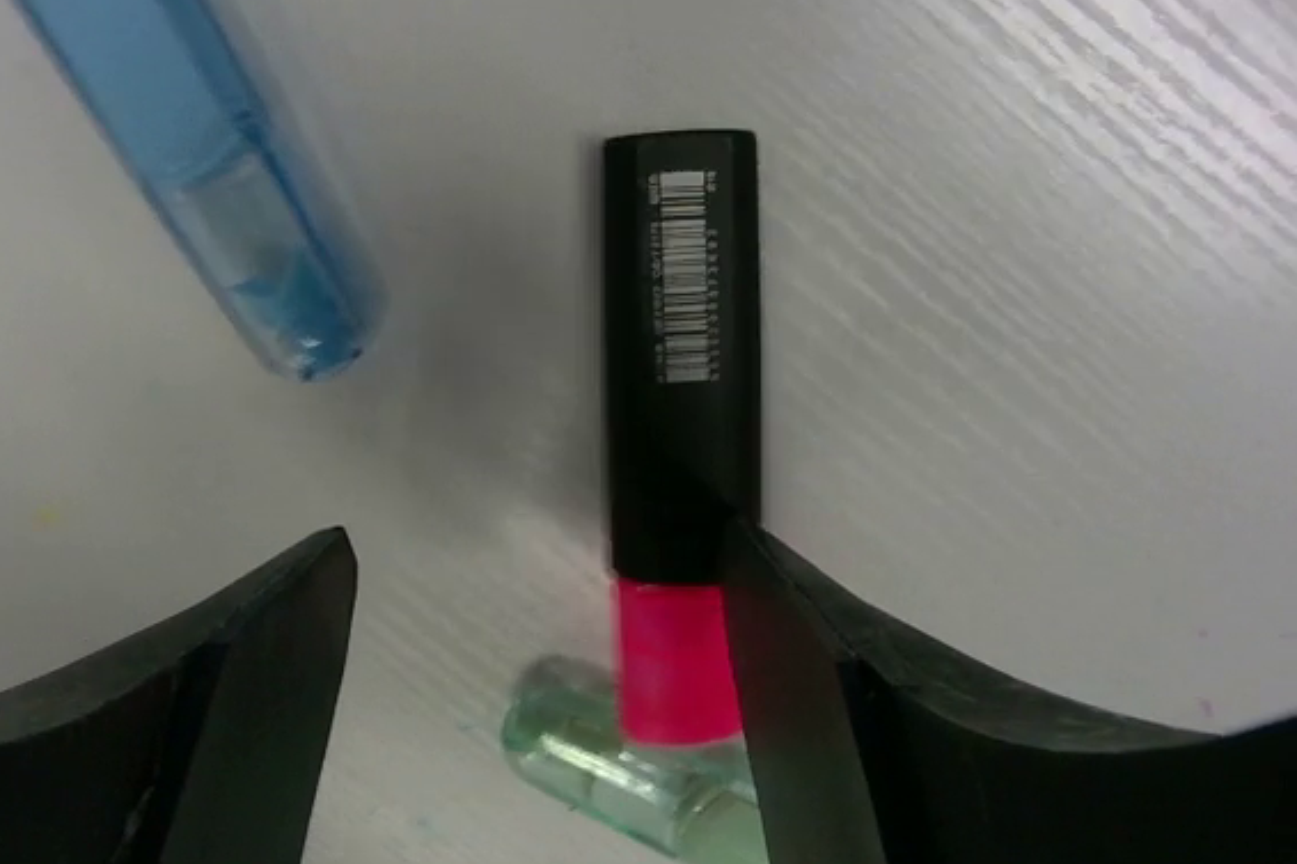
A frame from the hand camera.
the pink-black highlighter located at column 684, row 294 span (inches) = 4.3
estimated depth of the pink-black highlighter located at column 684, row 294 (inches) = 5.8
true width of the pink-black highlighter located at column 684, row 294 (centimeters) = 2.6
